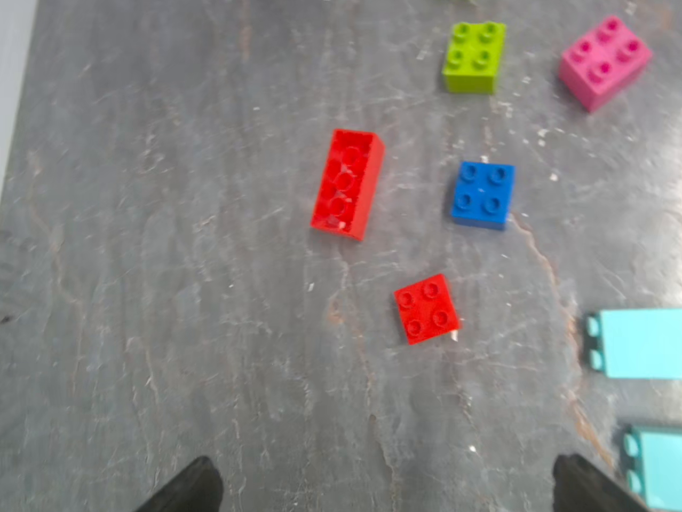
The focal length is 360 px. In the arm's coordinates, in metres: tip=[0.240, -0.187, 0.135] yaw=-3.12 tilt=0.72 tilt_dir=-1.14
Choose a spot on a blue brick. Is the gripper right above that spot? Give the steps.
Blue brick: pixel (482, 195)
Going straight down, the gripper lands at: (458, 393)
Error right in the image ≈ 0.022 m
Error up in the image ≈ 0.107 m
Image right, in the arm's axes = (cos(yaw), sin(yaw)) = (cos(-3.12), sin(-3.12)) = (-1.000, -0.022)
Image up, in the arm's axes = (-sin(yaw), cos(yaw)) = (0.022, -1.000)
Move = error right * image right + error up * image up = 0.022 * (-1.000, -0.022) + 0.107 * (0.022, -1.000) = (-0.020, -0.107) m
Goal = tip + move = (0.240, -0.187) + (-0.020, -0.107) = (0.220, -0.294) m
Distance to move = sqrt((-0.020)^2 + (-0.107)^2) = 0.109 m
Lined up (within 0.02 m)? 0.109 >= 0.02, so no
